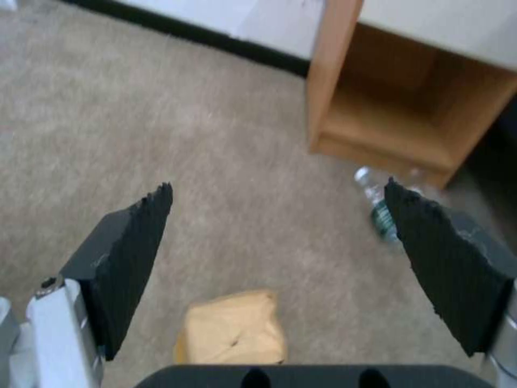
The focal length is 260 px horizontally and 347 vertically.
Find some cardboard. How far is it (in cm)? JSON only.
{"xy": [233, 328], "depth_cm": 38.4}
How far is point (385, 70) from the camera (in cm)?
87.9
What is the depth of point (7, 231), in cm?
45.5
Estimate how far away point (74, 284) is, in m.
0.066
